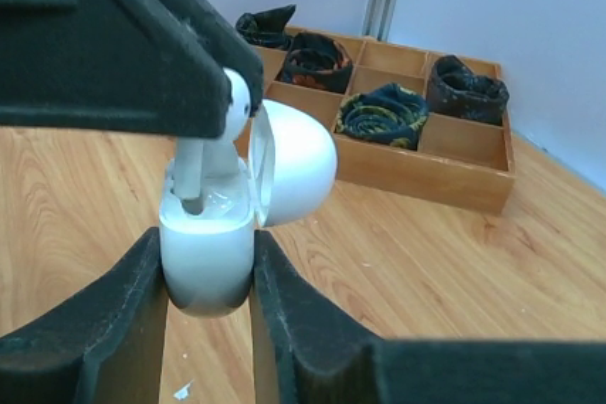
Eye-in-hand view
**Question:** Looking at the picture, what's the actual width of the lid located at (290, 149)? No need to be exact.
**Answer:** About 19 mm

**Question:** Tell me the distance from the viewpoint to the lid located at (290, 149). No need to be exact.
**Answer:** About 113 mm

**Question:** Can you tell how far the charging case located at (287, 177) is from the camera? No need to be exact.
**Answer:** About 112 mm

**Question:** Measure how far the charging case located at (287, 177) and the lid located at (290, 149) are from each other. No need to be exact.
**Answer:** About 6 mm

